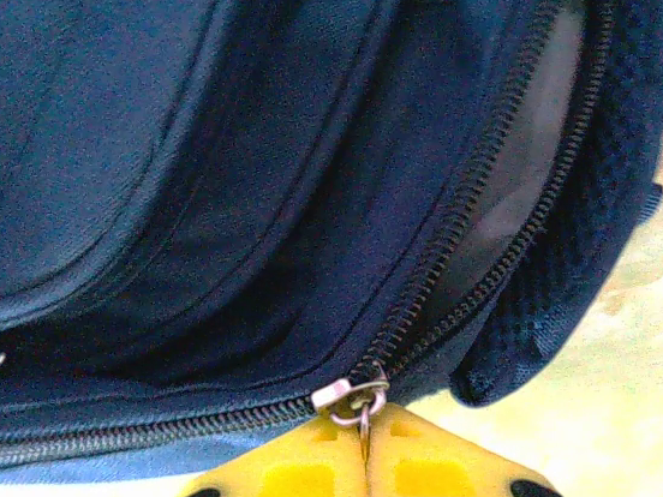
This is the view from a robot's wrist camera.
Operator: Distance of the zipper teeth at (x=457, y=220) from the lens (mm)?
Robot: approx. 104mm
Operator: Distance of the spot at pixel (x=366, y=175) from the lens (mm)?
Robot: approx. 120mm
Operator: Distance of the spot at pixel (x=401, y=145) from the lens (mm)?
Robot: approx. 117mm
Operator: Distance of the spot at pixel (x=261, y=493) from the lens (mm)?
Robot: approx. 64mm
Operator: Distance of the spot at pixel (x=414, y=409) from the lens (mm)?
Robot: approx. 142mm
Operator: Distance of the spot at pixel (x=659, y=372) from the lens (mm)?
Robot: approx. 131mm
